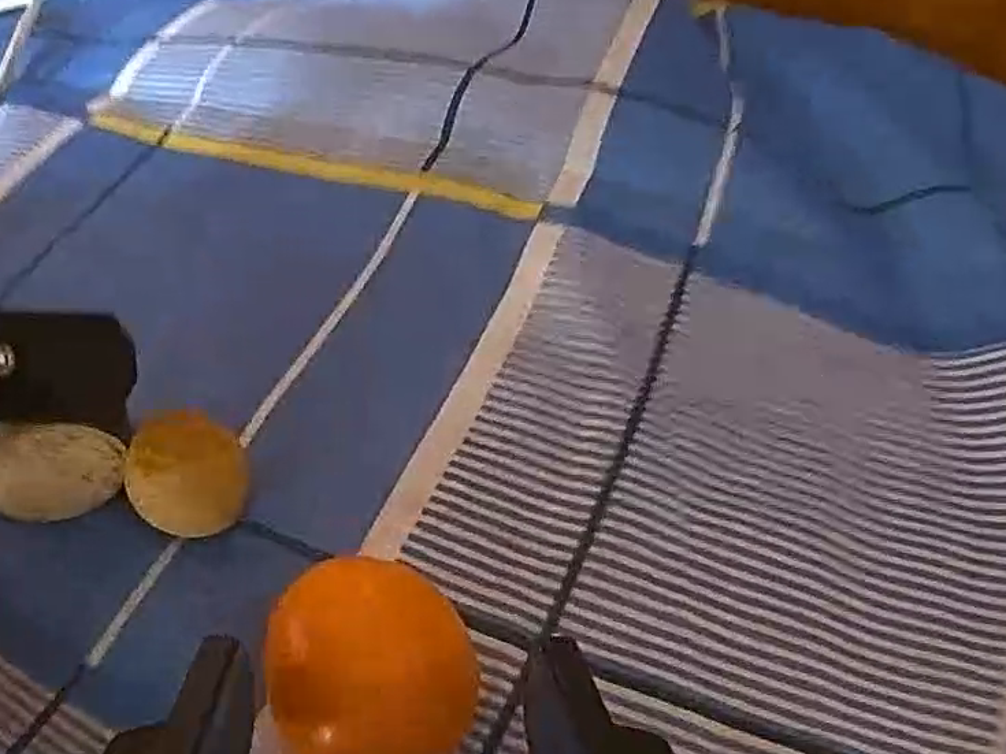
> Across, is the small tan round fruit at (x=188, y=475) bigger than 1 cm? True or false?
True
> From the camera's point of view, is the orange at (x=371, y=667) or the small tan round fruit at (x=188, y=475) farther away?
The small tan round fruit
